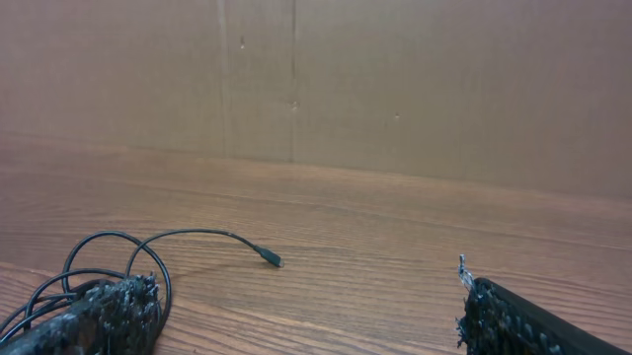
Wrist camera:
**Question:** What lateral offset separates the small plug from the gripper's fingertips? Roughly is fine.
**Answer:** left: 2 inches

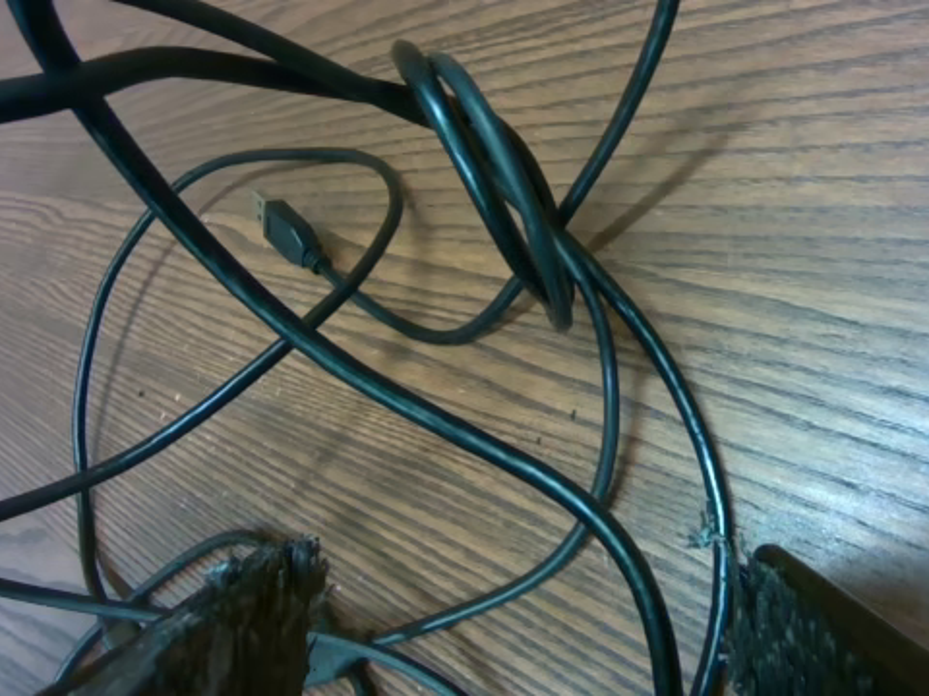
**Question:** What lateral offset separates the small plug from the gripper's fingertips? Roughly is fine.
**Answer:** left: 4 inches

